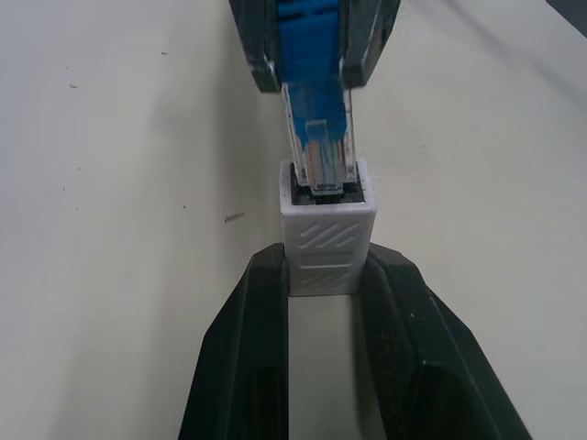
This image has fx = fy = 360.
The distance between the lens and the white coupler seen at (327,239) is 3.2 in.
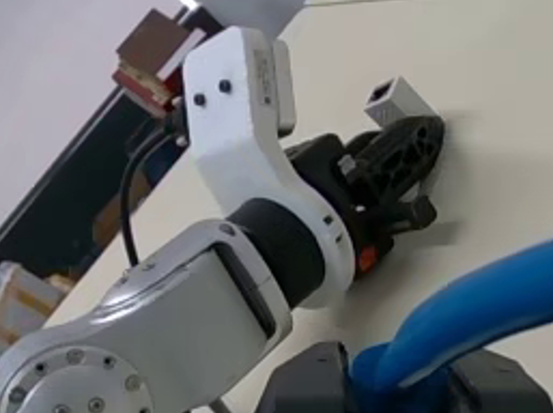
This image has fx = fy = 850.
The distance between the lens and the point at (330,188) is 13.9 in.
